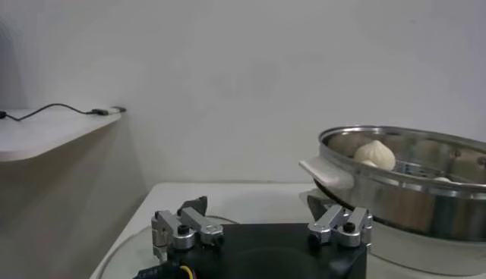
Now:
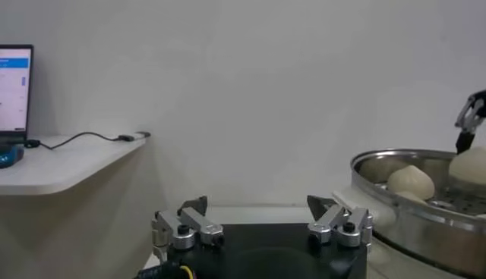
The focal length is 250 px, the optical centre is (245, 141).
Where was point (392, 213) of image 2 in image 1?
[350, 178]
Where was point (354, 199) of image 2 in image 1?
[318, 166]
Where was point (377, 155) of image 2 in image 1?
[343, 131]
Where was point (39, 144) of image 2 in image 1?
[5, 115]
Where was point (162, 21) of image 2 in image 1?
out of view
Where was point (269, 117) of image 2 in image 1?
[246, 94]
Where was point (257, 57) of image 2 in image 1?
[234, 32]
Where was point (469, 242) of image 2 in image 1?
[413, 201]
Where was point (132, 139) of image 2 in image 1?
[106, 113]
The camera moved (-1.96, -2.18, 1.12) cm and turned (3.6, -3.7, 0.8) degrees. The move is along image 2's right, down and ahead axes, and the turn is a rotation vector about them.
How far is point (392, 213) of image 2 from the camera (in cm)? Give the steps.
Same point in image 1: (350, 178)
Lens distortion: small
Without the rotation = (350, 178) rotated by (-3.6, 3.7, -0.8) degrees = (372, 194)
Parallax in x = 372 - 392 = -20 px
Pixels from centre = 372 - 245 = 127 px
Depth = (focal length * move right - pixels from centre * move ahead) / parallax = (250 * (-1.96) - 127 * 1.12) / (-20) = (-490 - 142.24) / (-20) = -632.24 / (-20) = 31.6 cm
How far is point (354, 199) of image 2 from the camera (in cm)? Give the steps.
Same point in image 1: (318, 166)
Lens distortion: small
Without the rotation = (318, 166) rotated by (-3.6, 3.7, -0.8) degrees = (337, 182)
Parallax in x = 337 - 354 = -17 px
Pixels from centre = 337 - 245 = 92 px
Depth = (focal length * move right - pixels from centre * move ahead) / parallax = (250 * (-1.96) - 92 * 1.12) / (-17) = (-490 - 103.04) / (-17) = -593.04 / (-17) = 34.9 cm
